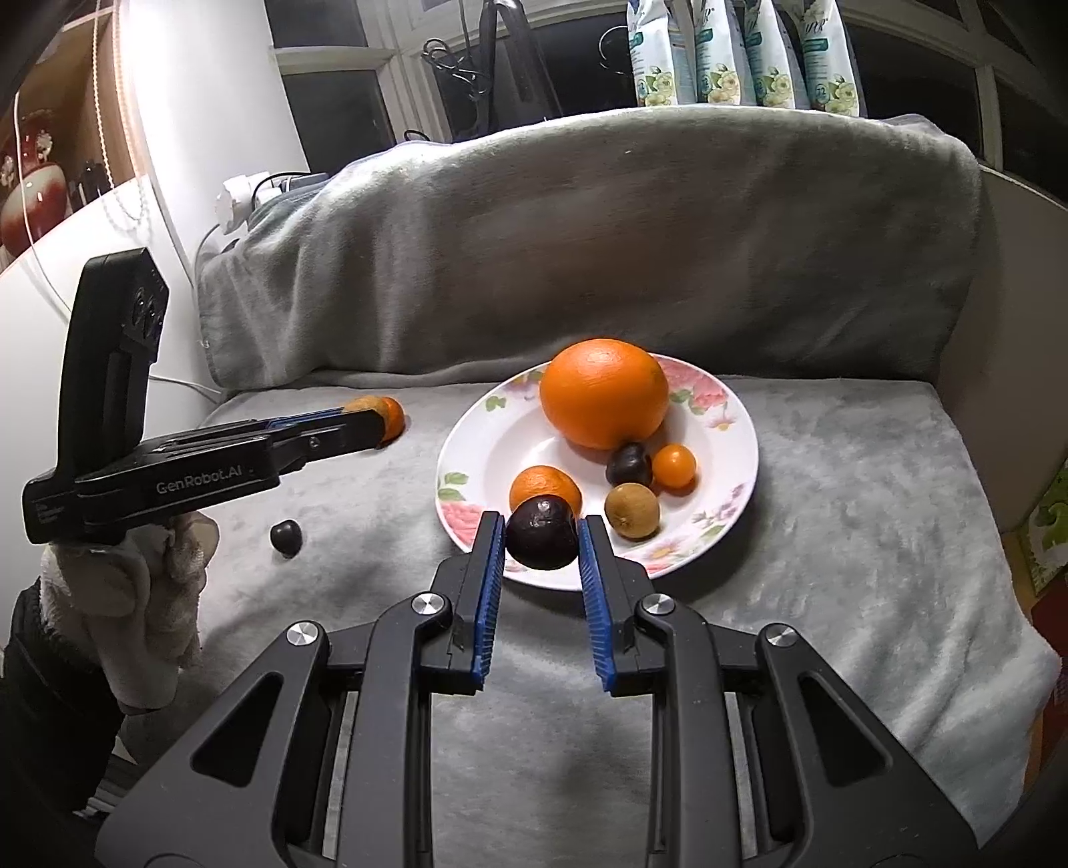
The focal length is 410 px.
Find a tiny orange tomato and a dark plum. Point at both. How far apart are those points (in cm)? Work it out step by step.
Tiny orange tomato: pixel (673, 466), depth ~ 20.2 cm
Dark plum: pixel (628, 466), depth ~ 21.0 cm
Offset across the image ~ 2.2 cm
Depth offset = 21.0 - 20.2 = 0.8 cm
Distance = sqrt(offset across the image**2 + depth offset**2) = sqrt(2.2**2 + 0.8**2) = 2.3 cm
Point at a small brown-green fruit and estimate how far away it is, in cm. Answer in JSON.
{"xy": [633, 511], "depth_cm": 18.5}
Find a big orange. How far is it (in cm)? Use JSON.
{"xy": [605, 392], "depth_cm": 21.3}
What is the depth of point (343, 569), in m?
0.225
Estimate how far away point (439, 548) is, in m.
0.224
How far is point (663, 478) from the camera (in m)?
0.206
